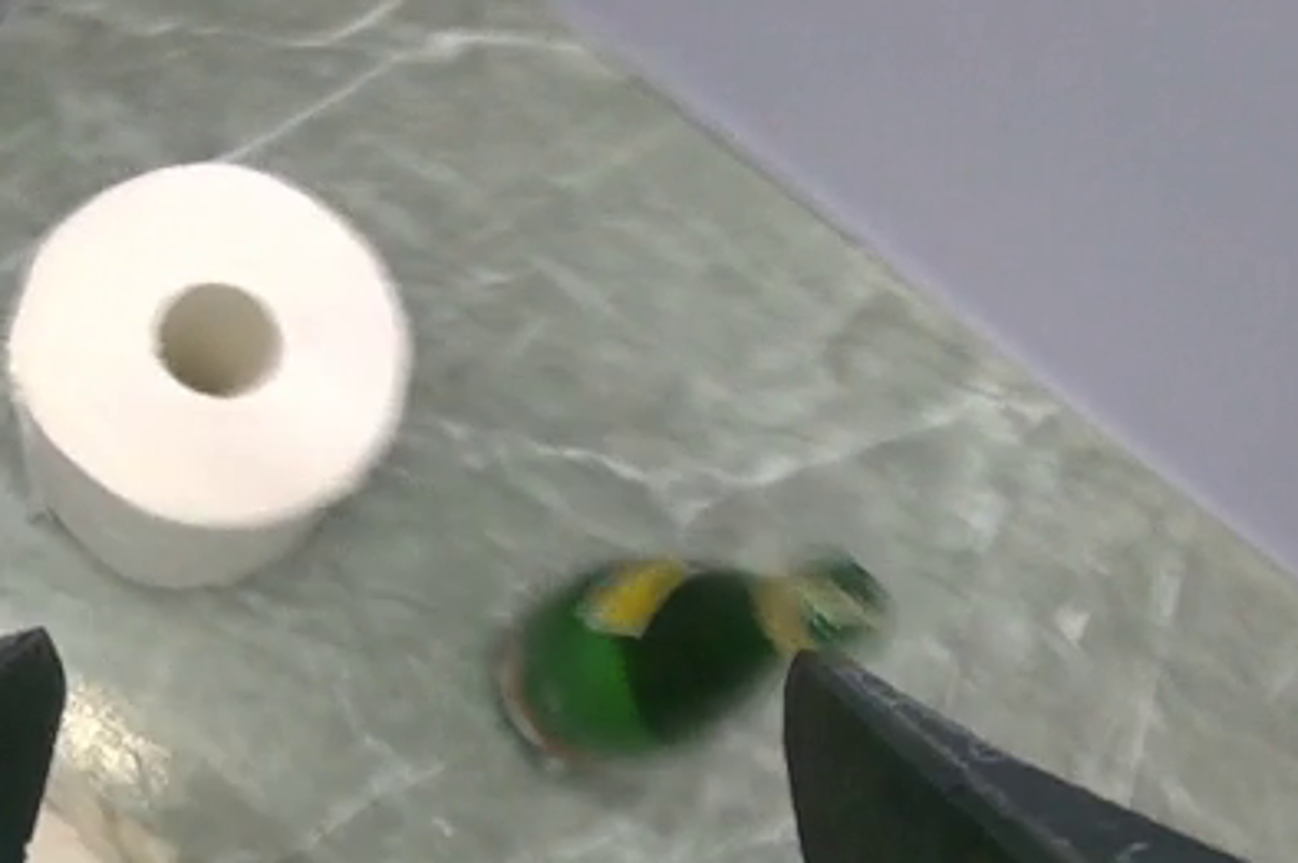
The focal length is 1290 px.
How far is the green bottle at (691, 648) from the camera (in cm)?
37.4
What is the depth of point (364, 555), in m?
0.475
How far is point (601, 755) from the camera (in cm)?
42.9
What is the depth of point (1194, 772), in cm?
56.8
